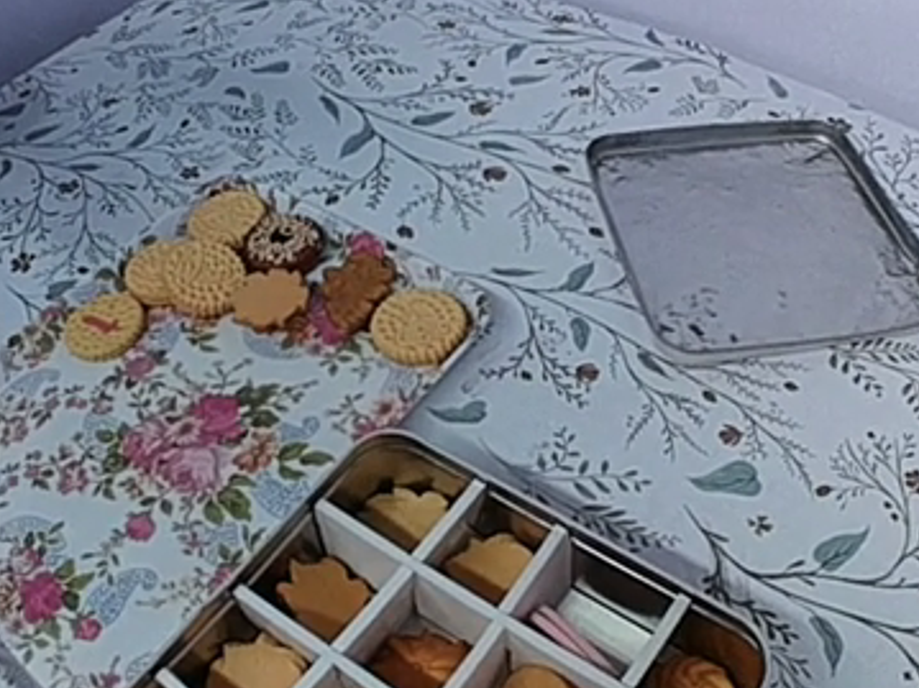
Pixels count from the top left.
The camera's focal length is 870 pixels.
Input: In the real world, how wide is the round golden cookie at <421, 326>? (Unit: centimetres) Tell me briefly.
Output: Best guess: 4.7 centimetres.
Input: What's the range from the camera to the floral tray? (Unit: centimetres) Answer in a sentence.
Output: I'd estimate 39.7 centimetres.
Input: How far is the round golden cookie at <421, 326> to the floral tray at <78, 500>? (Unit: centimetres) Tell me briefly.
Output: Around 19.0 centimetres, point to point.
